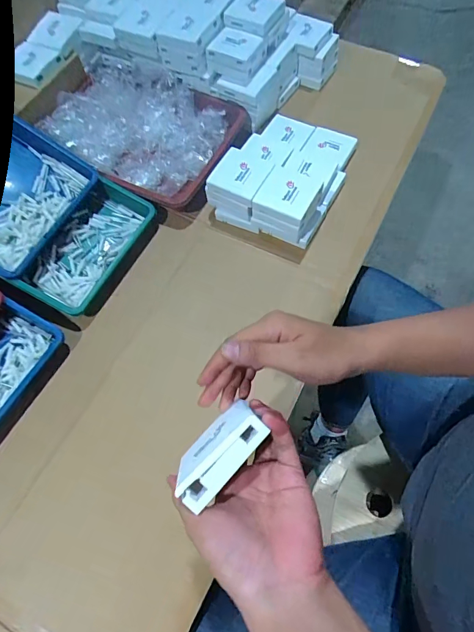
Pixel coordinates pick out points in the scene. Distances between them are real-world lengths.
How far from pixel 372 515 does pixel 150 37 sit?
0.855 m

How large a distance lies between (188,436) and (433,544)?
1.215 feet

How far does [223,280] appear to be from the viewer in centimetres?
63.9

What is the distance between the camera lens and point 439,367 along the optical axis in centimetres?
36.8

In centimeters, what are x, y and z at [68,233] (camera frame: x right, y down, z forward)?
(-28.5, -14.0, 64.9)

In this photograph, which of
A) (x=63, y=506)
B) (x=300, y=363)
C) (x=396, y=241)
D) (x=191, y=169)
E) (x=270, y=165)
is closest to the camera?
(x=300, y=363)

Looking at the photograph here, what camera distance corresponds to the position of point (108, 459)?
1.882 ft

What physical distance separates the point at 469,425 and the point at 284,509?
0.213 m

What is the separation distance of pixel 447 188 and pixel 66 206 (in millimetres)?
1519

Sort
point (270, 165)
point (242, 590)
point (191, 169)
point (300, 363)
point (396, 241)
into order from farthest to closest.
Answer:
point (396, 241) > point (191, 169) > point (270, 165) > point (300, 363) > point (242, 590)

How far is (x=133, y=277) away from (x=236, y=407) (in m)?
0.356

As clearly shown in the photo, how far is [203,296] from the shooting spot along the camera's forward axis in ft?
2.074

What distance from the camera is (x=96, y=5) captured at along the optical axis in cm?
70.9

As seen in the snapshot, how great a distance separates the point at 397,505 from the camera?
0.556m

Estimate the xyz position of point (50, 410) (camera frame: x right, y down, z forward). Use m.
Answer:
(-0.275, 0.139, 0.565)

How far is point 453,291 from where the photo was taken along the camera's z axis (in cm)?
144.9

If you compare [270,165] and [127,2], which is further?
[127,2]

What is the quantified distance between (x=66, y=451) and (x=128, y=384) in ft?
0.420

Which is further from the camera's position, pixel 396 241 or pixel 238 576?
pixel 396 241

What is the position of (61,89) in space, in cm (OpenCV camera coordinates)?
(-32.7, -42.2, 71.6)

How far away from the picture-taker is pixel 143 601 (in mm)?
483

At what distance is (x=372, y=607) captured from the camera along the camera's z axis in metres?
0.404

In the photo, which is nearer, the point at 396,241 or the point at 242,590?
the point at 242,590
